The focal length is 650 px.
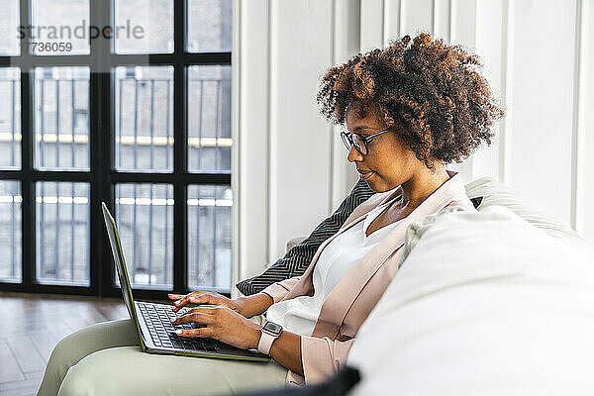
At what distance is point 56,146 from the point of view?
411cm

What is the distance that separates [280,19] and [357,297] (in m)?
1.55

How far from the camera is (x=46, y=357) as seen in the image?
9.68ft

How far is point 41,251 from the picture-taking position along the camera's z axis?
4.21 m

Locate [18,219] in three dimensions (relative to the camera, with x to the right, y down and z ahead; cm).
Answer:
(-180, 14, 420)

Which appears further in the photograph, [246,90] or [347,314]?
[246,90]

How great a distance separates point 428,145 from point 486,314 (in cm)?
99

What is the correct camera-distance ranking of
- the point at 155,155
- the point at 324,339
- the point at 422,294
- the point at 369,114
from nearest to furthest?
the point at 422,294 < the point at 324,339 < the point at 369,114 < the point at 155,155

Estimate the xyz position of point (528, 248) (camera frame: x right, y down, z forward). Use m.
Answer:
(0.22, 0.05, 0.62)

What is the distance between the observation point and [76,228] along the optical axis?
13.7 ft

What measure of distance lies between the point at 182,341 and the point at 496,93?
1.54 meters

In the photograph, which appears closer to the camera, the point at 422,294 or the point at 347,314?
the point at 422,294

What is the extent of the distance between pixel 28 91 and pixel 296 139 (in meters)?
2.30

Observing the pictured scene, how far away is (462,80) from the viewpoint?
1.49 metres

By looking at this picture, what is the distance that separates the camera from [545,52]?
2.31 metres

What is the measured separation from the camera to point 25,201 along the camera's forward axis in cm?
415

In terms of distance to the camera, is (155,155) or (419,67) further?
(155,155)

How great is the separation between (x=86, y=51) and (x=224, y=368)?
3.27m

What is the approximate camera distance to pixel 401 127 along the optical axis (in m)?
1.50

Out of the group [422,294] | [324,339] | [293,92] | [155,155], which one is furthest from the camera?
[155,155]

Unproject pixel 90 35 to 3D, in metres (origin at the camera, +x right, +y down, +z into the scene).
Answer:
(-1.28, -1.01, 4.02)

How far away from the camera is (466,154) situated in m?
1.53

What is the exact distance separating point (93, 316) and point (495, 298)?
3454mm
